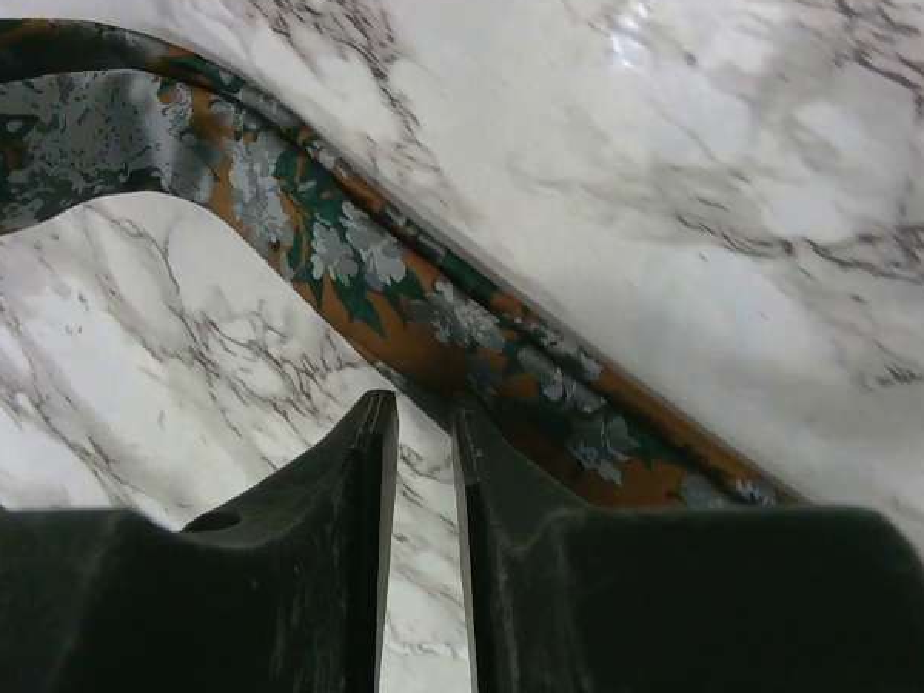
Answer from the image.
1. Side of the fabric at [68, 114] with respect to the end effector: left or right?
left
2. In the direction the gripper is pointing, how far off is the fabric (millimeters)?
approximately 54 mm
